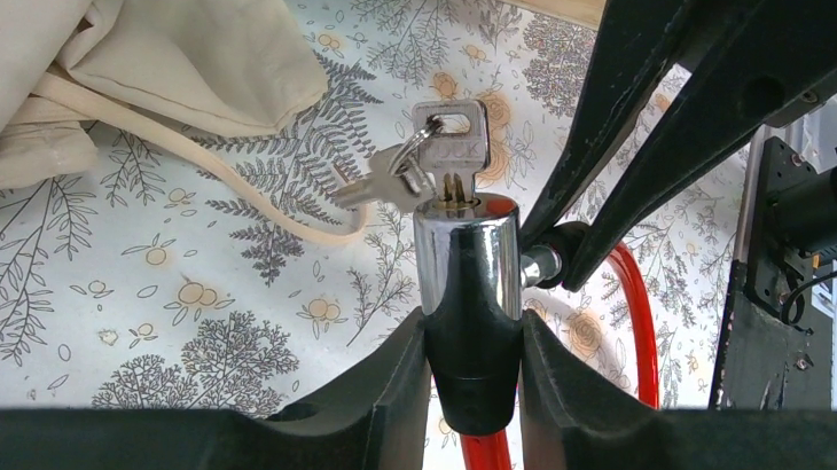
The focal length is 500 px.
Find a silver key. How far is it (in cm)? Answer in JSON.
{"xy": [452, 157], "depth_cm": 11.3}
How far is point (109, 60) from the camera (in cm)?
21.4
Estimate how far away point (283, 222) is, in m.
0.26
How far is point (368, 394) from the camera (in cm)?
8.2
